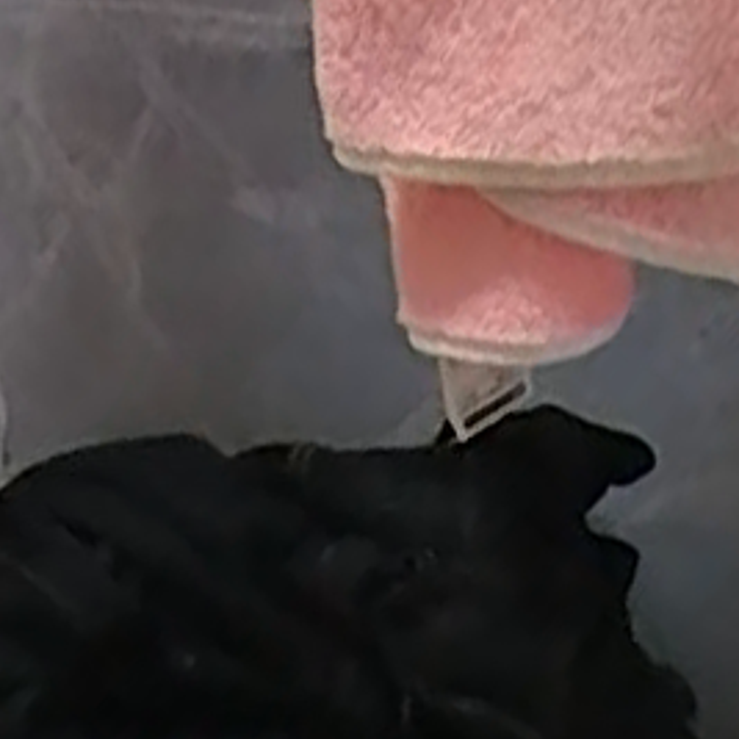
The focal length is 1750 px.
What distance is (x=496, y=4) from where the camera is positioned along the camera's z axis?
0.380m

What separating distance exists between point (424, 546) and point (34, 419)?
18.1cm

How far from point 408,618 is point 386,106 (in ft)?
0.598

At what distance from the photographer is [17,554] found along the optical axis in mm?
514

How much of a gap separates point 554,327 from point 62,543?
0.183 metres

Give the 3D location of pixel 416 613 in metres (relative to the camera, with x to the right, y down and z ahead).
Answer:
(0.014, 0.074, 0.526)

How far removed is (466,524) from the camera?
533mm

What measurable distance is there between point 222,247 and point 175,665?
0.493 feet

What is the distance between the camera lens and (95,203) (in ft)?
1.978

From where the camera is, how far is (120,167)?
59.4 centimetres

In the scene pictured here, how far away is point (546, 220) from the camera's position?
1.290ft

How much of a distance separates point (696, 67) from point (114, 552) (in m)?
0.251

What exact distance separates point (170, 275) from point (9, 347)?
6.9 centimetres

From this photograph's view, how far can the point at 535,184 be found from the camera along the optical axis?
390 millimetres

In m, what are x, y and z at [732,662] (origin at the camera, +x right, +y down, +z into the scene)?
(0.139, 0.113, 0.666)

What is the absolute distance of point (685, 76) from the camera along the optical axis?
1.177 ft

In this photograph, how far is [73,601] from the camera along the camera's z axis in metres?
0.514

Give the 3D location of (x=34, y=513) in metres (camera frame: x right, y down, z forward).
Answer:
(-0.101, 0.043, 0.523)
